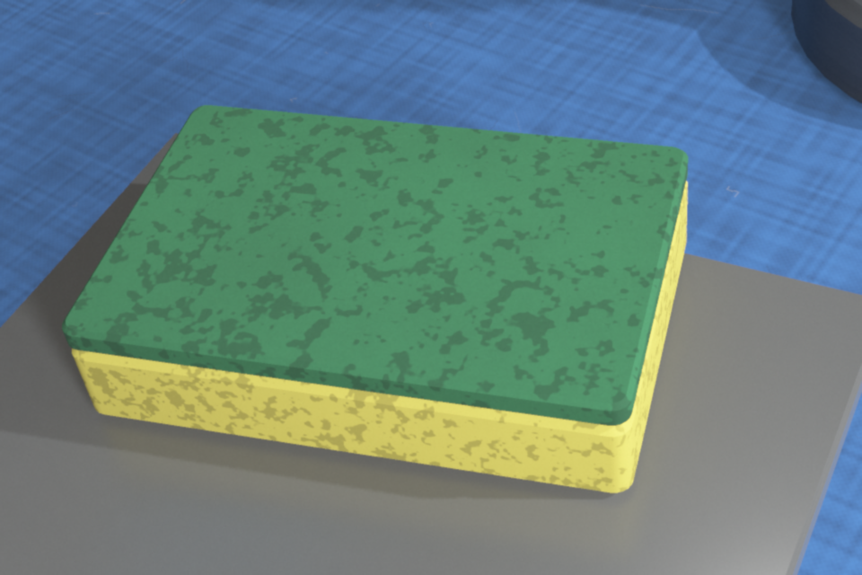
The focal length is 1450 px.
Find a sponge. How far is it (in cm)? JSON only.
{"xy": [394, 292], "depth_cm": 27.6}
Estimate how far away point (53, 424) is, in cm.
29.7
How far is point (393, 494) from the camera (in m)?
0.28
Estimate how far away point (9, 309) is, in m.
0.45
